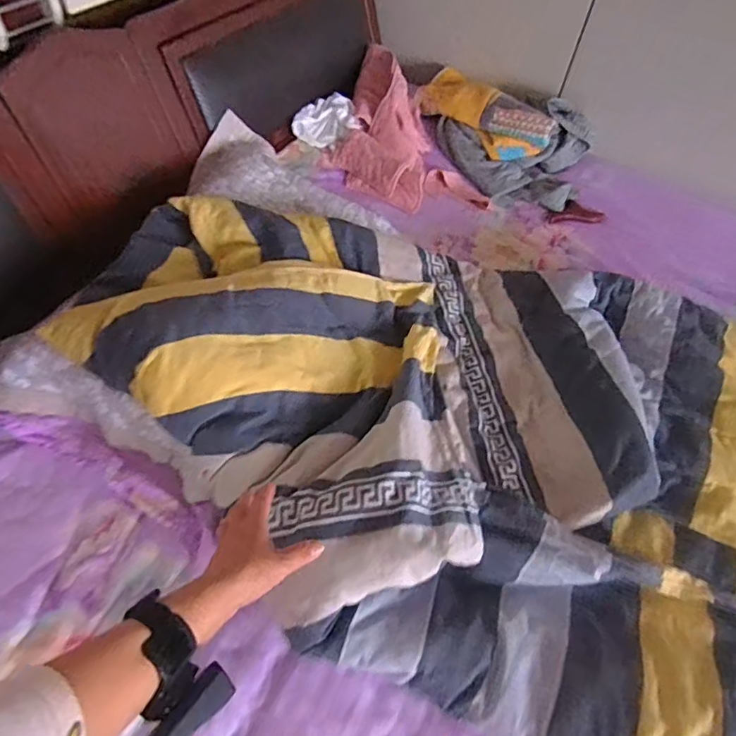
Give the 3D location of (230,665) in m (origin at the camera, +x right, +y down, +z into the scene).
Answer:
(-0.166, 0.361, 0.655)

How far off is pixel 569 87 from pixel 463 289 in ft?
2.280

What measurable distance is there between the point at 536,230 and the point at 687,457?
0.597 metres

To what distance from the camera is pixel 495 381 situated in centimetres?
89.7

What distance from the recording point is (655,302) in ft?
3.216

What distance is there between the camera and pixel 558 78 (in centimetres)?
131.7

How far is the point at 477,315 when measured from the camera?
3.181 ft

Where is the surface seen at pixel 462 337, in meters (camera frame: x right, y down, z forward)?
(0.165, -0.053, 0.938)

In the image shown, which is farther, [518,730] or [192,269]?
[192,269]

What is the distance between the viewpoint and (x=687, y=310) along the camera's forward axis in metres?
0.962

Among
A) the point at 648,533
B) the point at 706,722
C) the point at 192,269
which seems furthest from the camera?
the point at 192,269

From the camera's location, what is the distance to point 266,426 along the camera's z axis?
70.8cm

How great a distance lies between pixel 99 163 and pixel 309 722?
953 millimetres

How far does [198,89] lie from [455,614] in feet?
3.418

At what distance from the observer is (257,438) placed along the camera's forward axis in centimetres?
70.4

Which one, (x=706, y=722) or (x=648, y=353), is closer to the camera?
(x=706, y=722)

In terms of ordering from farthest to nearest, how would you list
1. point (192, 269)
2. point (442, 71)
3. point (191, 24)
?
point (442, 71) > point (191, 24) > point (192, 269)

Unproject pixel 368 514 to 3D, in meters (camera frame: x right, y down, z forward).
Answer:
(0.000, 0.172, 0.632)

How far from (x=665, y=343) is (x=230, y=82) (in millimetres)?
1005

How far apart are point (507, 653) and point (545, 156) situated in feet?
3.730

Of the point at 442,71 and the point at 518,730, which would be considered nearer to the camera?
the point at 518,730

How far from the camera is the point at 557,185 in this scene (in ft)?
4.166

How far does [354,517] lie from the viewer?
2.069 feet
